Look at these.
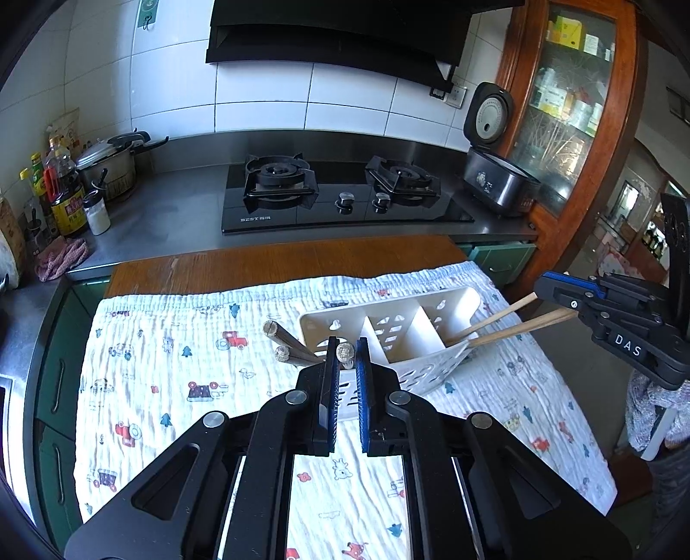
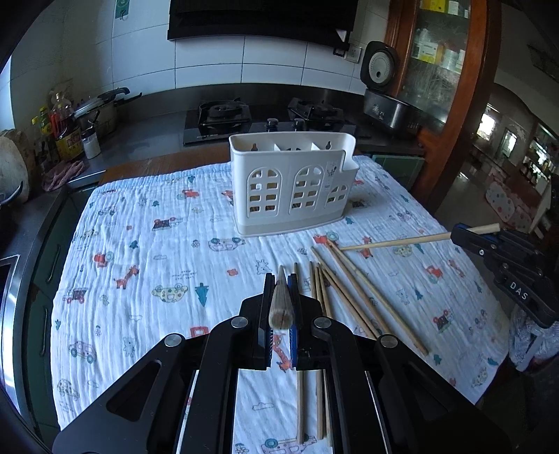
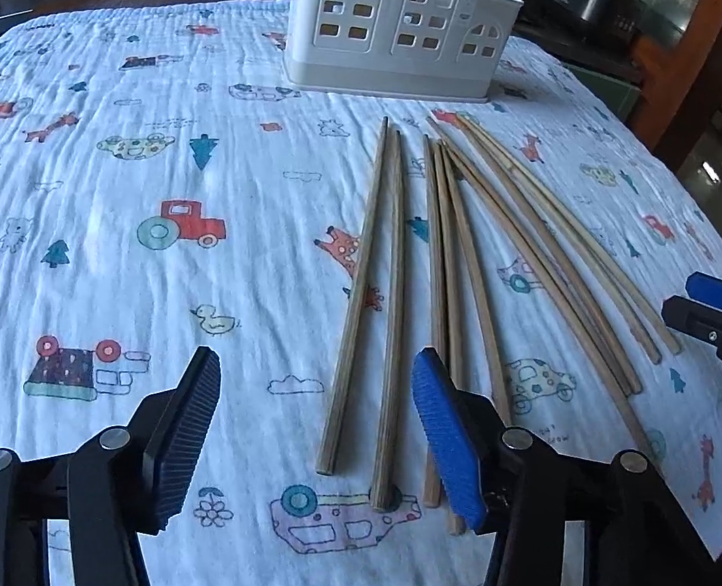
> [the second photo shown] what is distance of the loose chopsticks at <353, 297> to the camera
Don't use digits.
Two hundred sixty-seven millimetres.
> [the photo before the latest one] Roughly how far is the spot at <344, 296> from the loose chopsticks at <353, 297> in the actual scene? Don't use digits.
Sixteen millimetres.
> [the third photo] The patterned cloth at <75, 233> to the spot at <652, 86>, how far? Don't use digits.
One thousand two hundred sixty-five millimetres.
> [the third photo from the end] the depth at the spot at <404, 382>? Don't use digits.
Two hundred forty millimetres.
